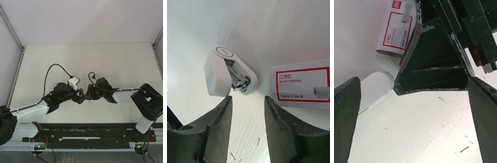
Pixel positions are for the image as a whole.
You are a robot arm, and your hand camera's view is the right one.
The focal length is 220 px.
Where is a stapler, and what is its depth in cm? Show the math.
Pixel: (375, 86)
Edge pixels: (364, 79), (379, 101)
Size in the image = sqrt((379 - 364)**2 + (101 - 79)**2) = 27 px
Actual size ~ 2.5 cm
Depth = focal length * actual size / size in the image = 220 * 2.5 / 27 = 20.4 cm
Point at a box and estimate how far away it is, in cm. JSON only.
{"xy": [396, 25], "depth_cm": 24.7}
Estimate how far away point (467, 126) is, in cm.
25.6
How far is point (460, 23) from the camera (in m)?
0.151
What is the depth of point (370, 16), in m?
0.258
